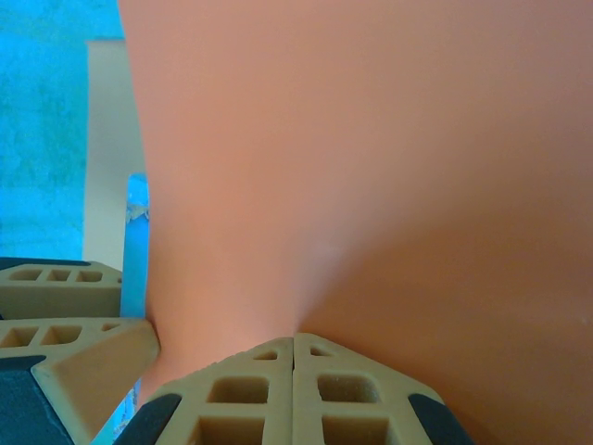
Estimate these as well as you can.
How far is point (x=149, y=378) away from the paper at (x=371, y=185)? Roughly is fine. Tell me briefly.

That's roughly 12 cm.

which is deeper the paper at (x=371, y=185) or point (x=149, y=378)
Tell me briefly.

Probably point (x=149, y=378).

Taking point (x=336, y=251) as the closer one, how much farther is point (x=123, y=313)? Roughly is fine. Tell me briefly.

6 cm behind.

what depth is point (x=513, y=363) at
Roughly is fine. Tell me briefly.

Around 6 cm.

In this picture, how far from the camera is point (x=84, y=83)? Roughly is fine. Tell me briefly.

The camera is 32 cm from point (x=84, y=83).

